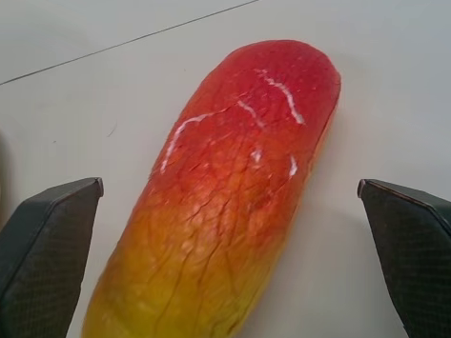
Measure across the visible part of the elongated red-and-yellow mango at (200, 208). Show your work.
True span ≈ 4.2 cm
Edges: (147, 183), (281, 247)
Span in the image = √((281 − 147)² + (247 − 183)²) = 148 px
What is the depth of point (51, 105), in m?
0.219
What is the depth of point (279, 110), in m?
0.110
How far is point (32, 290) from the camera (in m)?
0.062
